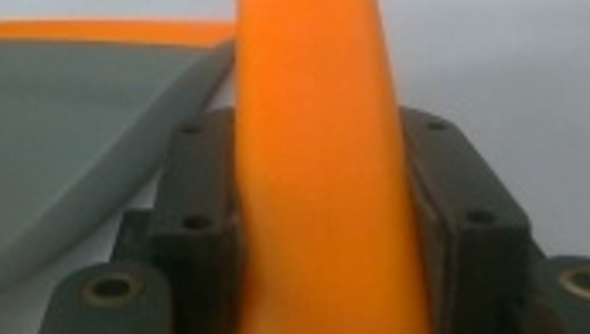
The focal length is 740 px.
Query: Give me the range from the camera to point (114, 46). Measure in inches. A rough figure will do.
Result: The camera is 11 inches from point (114, 46).
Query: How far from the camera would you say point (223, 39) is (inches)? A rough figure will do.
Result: I'd estimate 10 inches.
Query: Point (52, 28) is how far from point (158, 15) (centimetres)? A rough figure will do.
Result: Around 6 centimetres, point to point.
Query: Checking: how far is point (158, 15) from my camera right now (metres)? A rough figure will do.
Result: 0.29 metres.
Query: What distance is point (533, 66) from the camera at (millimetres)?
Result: 193 millimetres.
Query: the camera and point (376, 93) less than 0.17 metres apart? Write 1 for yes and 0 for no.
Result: 1
